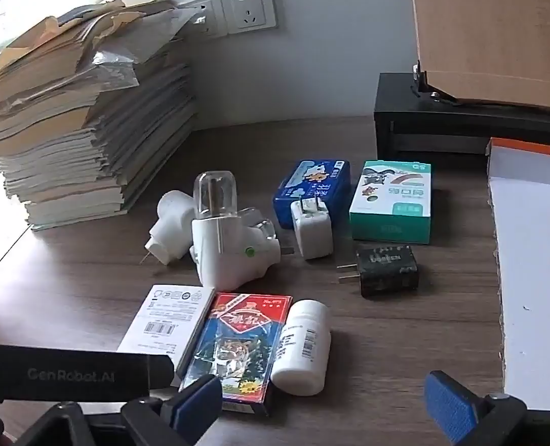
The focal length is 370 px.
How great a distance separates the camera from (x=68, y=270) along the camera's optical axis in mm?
404

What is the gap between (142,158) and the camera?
498 millimetres

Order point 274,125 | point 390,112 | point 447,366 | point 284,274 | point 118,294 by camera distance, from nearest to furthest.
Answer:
point 447,366 → point 284,274 → point 118,294 → point 390,112 → point 274,125

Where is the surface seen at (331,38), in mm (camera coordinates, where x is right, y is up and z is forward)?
(81, 300, 551)

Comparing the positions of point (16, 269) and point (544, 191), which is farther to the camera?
point (16, 269)

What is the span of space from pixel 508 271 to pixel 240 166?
0.368 metres

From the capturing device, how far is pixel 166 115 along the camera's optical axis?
571 millimetres

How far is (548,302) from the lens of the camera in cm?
22.6

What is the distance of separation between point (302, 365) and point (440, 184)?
278 mm

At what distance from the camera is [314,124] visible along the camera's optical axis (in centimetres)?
60.0

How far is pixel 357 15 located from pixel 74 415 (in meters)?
0.604

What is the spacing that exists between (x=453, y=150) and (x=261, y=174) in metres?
0.246

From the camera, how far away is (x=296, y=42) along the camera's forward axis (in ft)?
1.875

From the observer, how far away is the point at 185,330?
25.1cm

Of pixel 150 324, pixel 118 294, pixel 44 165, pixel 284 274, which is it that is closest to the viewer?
pixel 150 324

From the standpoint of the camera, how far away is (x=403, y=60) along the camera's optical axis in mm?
535

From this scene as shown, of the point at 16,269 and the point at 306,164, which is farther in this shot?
the point at 16,269

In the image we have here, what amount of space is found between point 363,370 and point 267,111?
52.8 centimetres

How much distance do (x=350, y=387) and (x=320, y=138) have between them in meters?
0.404

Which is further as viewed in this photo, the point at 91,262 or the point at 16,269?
the point at 16,269

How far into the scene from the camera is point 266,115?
65.8 cm

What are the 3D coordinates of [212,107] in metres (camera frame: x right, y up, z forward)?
(-0.118, 0.216, 0.677)

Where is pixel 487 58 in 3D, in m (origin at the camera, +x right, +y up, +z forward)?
(0.241, 0.208, 0.368)
